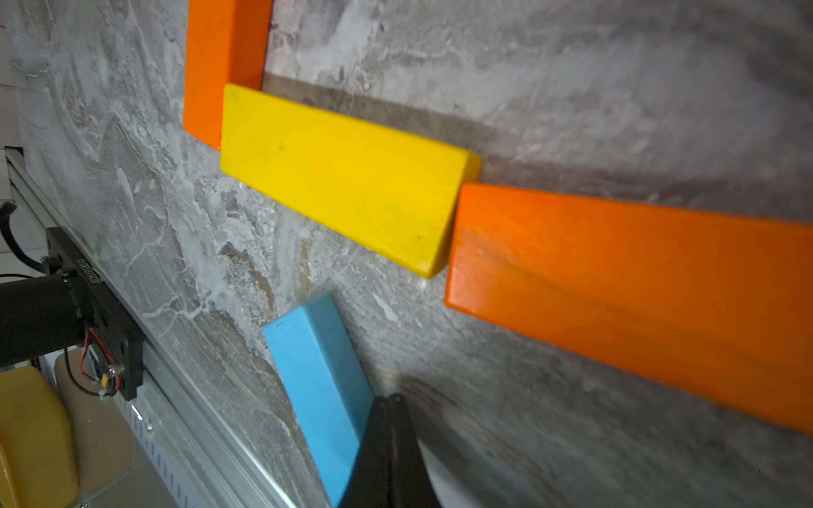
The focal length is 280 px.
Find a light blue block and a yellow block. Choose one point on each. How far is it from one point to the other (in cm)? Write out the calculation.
Light blue block: pixel (320, 371), depth ≈ 9.2 cm
Yellow block: pixel (371, 178), depth ≈ 7.3 cm
Offset in the image plane ≈ 5.6 cm
Depth offset = 9.2 - 7.3 = 1.9 cm
Straight-line distance = sqrt(offset in the image plane^2 + depth offset^2) = sqrt(5.6^2 + 1.9^2) = 5.9 cm
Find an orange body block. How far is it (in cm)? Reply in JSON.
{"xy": [676, 293], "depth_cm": 4.8}
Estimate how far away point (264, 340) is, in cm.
13.6
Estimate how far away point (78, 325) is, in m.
0.235
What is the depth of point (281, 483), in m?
0.147
